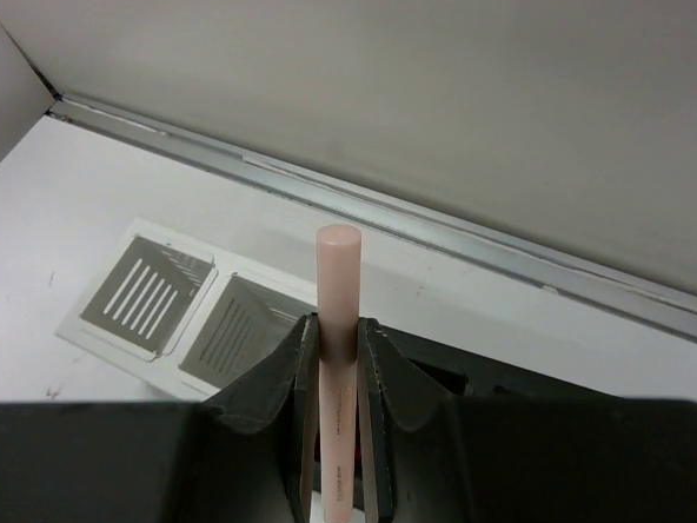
The spot at pixel <278, 164> — depth? Tell me briefly. Maybe 54.9 centimeters.
Give the depth of the spot at pixel <0, 44> relative to the camera. Tell me briefly. Roughly 60.9 centimeters from the viewpoint.
how far away is the spot at pixel <253, 39> from the camera in this shot
Tell me briefly. 40.8 centimeters or so.
Measure the spot at pixel <59, 329> to the spot at pixel <0, 44>, straight line. Tell me briefly. Just about 51.8 centimeters.
